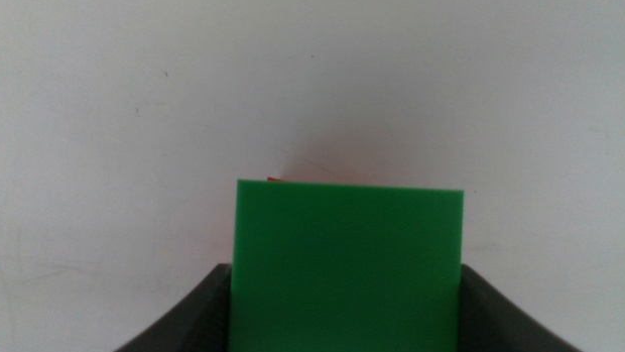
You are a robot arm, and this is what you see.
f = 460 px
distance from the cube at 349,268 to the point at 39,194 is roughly 161 millimeters
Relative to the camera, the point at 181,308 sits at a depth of 90 millimeters.
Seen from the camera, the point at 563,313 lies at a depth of 201 millimeters.
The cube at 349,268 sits 105 millimeters from the camera.
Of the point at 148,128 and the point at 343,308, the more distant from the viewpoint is the point at 148,128.
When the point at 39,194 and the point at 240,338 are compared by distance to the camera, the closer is the point at 240,338.
